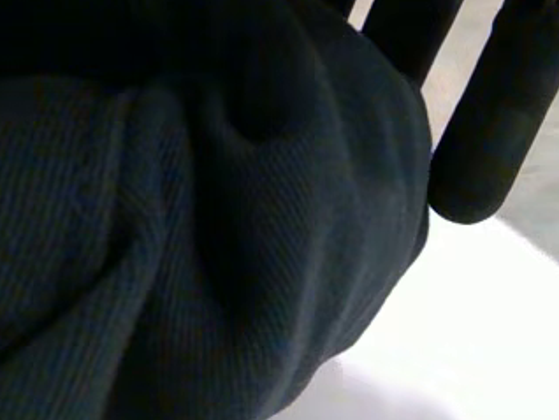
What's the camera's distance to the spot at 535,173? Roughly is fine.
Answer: 53 centimeters
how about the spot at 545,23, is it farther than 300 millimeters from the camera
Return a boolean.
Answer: false
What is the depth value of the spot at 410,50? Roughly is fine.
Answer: 14 centimeters
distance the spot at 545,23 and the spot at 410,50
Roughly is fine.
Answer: 3 centimeters
